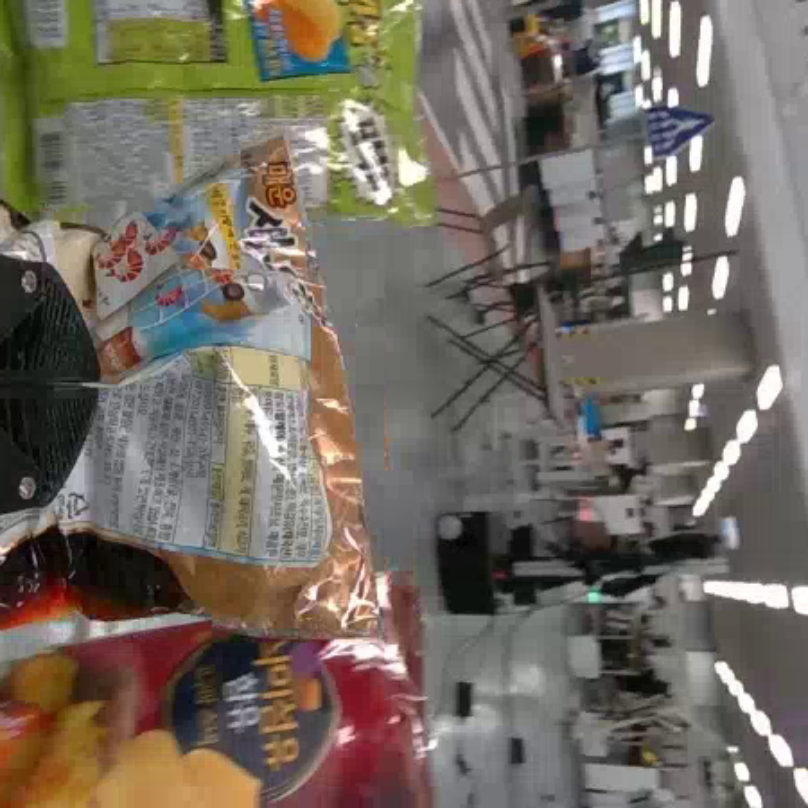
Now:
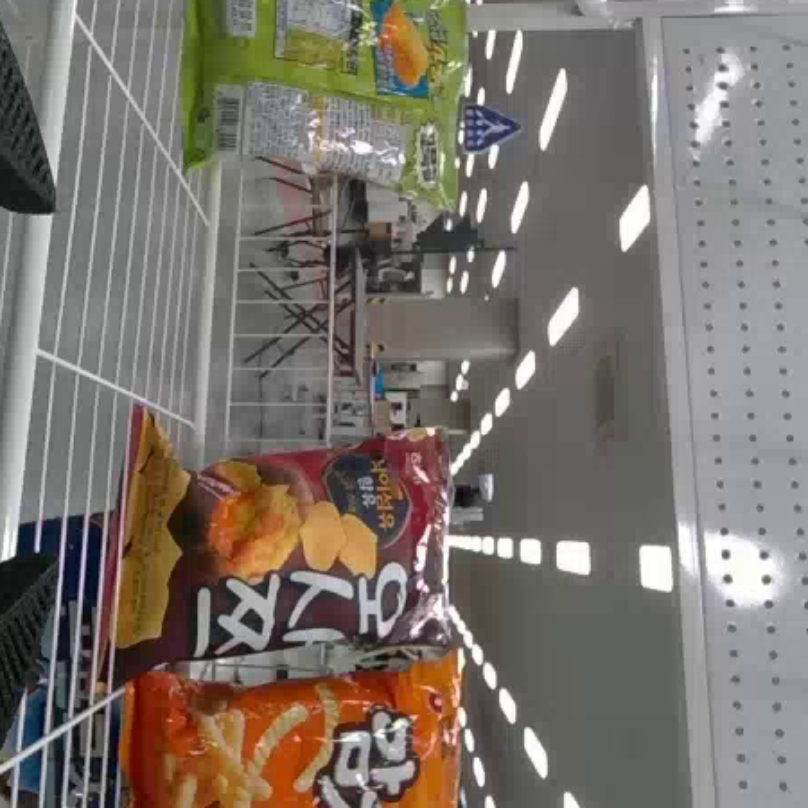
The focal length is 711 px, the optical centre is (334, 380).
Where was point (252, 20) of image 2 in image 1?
[61, 23]
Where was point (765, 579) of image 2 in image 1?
out of view
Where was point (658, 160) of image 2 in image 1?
[740, 73]
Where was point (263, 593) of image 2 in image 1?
out of view
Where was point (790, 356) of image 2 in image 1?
out of view
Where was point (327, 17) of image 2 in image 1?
out of view
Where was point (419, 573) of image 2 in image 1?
out of view
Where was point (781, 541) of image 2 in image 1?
out of view
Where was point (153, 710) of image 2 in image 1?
out of view
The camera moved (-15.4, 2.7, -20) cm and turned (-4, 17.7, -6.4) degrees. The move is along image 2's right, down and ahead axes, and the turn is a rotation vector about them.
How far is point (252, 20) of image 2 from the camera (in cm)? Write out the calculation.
In image 1: (61, 23)
Lens distortion: small
Corrected for the turn = (61, 23) rotated by (4, -17.7, 6.4) degrees = (-197, -168)
Shift in x = -197 - 252 = -449 px
Pixels from centre = -197 - 334 = -531 px
Depth = (focal length · move right - pixels from centre · move ahead) / shift = (711 · (-15.4) - (-531) · (-20)) / (-449) = (-10949.4 - 10620) / (-449) = -21569.4 / (-449) = 48.0 cm
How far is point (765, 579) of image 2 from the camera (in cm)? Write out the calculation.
In image 1: out of view, so can't triangulate
Depth ≈ 47.7 cm
